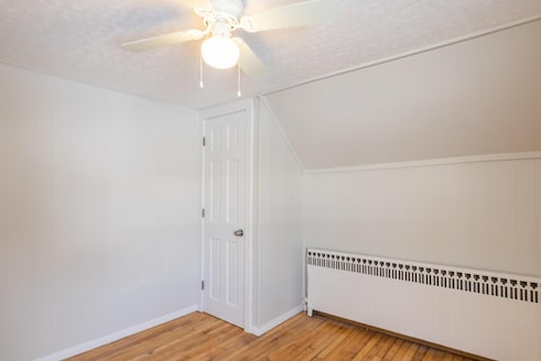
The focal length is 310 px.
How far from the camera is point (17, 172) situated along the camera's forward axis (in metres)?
2.24

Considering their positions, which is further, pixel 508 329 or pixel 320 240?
pixel 320 240

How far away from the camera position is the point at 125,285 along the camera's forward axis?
2.82 metres

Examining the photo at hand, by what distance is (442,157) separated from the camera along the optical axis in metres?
2.56

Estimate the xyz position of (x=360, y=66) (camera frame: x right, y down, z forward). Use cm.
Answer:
(65, -83, 222)

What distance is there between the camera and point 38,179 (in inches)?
91.8

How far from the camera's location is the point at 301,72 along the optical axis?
233cm

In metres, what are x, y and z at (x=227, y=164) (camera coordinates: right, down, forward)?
(-0.43, -0.17, 3.14)

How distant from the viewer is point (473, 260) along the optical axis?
246 cm

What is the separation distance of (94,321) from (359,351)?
219 cm

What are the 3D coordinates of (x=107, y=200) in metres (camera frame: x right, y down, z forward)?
(-1.40, 0.17, 2.70)

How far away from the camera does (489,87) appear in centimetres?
201

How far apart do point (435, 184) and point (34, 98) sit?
322 centimetres

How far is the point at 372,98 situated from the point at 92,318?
9.49ft

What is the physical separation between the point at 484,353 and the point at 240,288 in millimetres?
1971

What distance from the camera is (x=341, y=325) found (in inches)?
120

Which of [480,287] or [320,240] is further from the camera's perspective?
[320,240]

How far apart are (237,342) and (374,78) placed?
95.5 inches

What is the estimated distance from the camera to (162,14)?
154 centimetres

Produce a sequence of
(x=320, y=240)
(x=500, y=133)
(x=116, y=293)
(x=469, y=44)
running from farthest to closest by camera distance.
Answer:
(x=320, y=240) → (x=116, y=293) → (x=500, y=133) → (x=469, y=44)

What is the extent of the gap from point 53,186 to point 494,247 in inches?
133

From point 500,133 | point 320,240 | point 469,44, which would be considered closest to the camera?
point 469,44

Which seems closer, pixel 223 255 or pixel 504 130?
pixel 504 130
